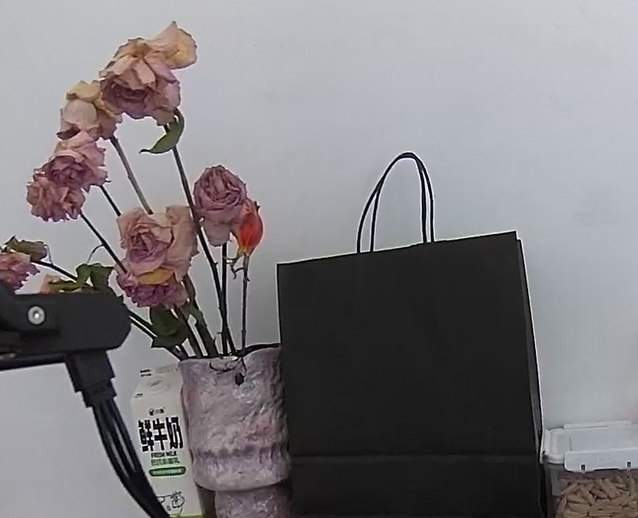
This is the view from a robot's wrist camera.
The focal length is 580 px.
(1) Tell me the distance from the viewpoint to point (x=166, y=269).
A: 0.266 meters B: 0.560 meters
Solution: B
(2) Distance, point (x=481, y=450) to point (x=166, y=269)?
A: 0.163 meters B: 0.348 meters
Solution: B
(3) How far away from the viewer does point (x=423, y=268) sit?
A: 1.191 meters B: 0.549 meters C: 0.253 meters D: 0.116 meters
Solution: B
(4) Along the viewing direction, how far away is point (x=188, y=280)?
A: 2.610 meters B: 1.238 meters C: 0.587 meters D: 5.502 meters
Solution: C
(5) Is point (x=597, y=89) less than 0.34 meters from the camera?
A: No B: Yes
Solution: A
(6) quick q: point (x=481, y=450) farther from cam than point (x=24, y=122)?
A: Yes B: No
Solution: B
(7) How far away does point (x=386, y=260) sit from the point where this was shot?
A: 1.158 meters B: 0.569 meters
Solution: B
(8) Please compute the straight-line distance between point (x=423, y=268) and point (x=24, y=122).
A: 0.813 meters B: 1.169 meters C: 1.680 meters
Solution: A
